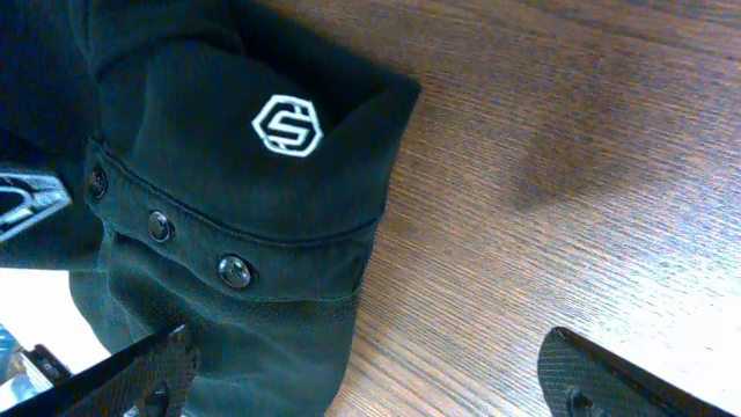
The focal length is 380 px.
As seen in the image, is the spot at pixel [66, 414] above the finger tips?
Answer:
no
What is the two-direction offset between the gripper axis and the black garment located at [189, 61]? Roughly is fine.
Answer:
left 7 centimeters and up 6 centimeters
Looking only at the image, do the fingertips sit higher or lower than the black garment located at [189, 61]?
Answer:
lower
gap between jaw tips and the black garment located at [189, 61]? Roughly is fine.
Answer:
approx. 12 centimeters
